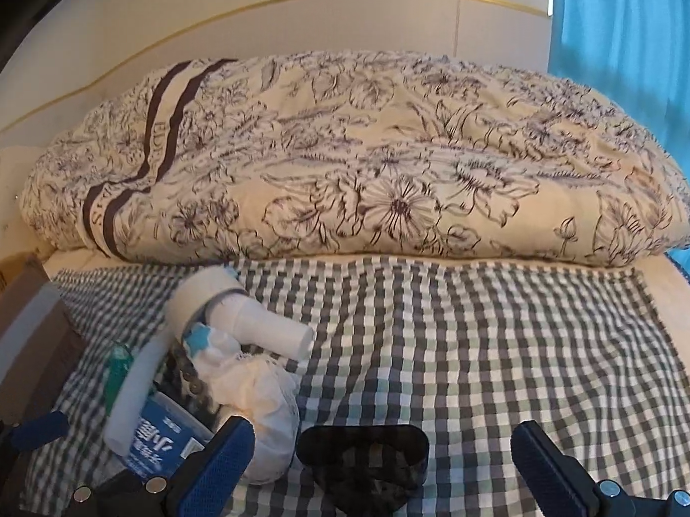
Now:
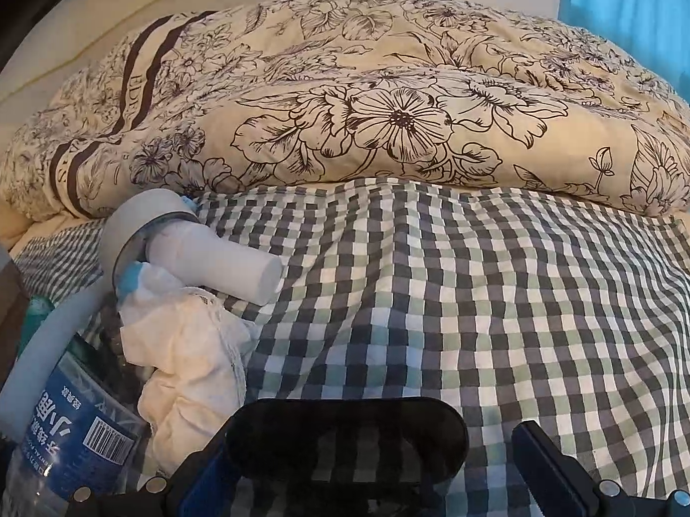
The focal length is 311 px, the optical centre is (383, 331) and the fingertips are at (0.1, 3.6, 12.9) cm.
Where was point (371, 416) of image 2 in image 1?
[378, 436]
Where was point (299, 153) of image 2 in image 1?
[319, 232]
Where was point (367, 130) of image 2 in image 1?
[373, 216]
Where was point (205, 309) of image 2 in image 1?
[268, 368]
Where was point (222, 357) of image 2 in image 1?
[283, 400]
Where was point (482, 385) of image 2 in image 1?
[450, 418]
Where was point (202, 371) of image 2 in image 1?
[272, 409]
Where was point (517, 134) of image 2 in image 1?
[493, 215]
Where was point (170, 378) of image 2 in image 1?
[243, 412]
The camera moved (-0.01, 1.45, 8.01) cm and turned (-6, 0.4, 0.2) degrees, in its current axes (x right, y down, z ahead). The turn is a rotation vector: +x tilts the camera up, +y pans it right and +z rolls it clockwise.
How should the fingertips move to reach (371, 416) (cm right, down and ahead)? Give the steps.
Match in image 1: (378, 436)
Lens distortion: too large to triangulate
Depth by eye ≈ 11.1 cm
Right of the camera = (x - centre x) * depth / focal length = (371 - 383) * 11.1 / 311 = -0.4 cm
Down from the camera = (y - centre y) * depth / focal length = (416 - 331) * 11.1 / 311 = 3.0 cm
From the fingertips = (right, down, depth) - fingertips = (-0.4, 3.0, 11.1) - (0.1, 3.6, 12.9) = (-0.5, -0.6, -1.8) cm
Between the fingers? yes
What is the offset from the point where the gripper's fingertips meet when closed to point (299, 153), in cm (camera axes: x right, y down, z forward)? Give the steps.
Match in image 1: (319, 232)
Lens distortion: too large to triangulate
Depth by eye ≈ 23.4 cm
Right of the camera ≈ -7.4 cm
Down from the camera ≈ -15.7 cm
From the fingertips = (right, down, depth) - fingertips = (-7.4, -15.7, 23.4) - (0.1, 3.6, 12.9) = (-7.5, -19.3, 10.5) cm
Between the fingers? no
